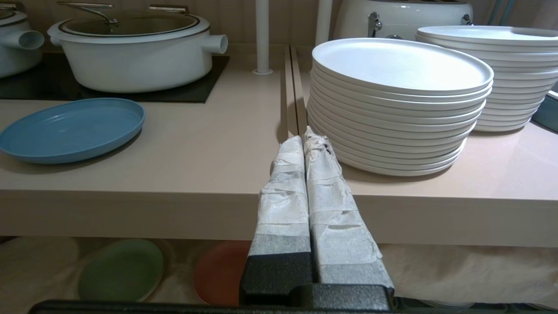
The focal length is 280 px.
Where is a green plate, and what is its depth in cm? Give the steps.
Pixel: (120, 277)
Edge pixels: (83, 270), (163, 270)
Span in the image = 163 − 83 = 80 px
Real span ≈ 19.5 cm
Depth = focal length × real span ÷ span in the image = 280 × 19.5 ÷ 80 = 68.2 cm
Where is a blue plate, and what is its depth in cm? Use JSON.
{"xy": [68, 133], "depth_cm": 42.6}
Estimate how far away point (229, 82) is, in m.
0.617
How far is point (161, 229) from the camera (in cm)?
36.3
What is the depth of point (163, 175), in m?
0.354
